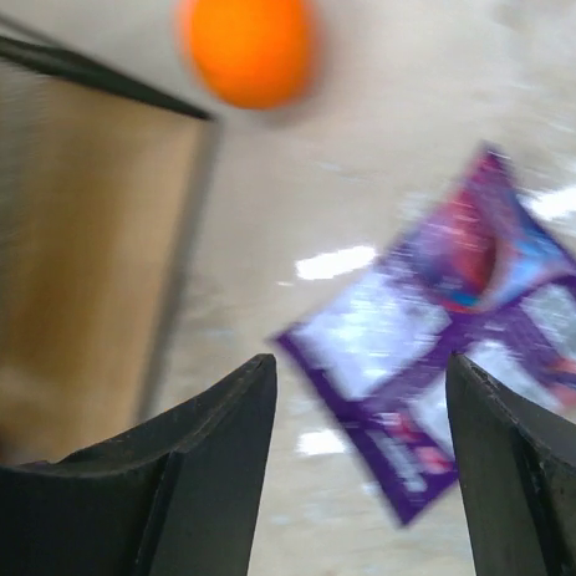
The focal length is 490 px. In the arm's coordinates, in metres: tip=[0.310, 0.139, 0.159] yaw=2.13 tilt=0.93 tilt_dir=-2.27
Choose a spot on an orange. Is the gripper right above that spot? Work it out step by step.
Orange: pixel (249, 49)
Spot straight below the gripper: (439, 339)
Error right in the picture: about -0.086 m
Error up in the picture: about 0.145 m
Picture right, in the arm's axes = (cos(yaw), sin(yaw)) = (cos(2.13), sin(2.13)) = (-0.531, 0.848)
Picture up, in the arm's axes = (-sin(yaw), cos(yaw)) = (-0.848, -0.531)
Move = error right * picture right + error up * picture up = -0.086 * (-0.531, 0.848) + 0.145 * (-0.848, -0.531) = (-0.077, -0.150) m
Goal = tip + move = (0.310, 0.139) + (-0.077, -0.150) = (0.233, -0.011) m
Distance to move = sqrt((-0.077)^2 + (-0.150)^2) = 0.169 m
Lined up (within 0.02 m)? 0.169 >= 0.02, so no
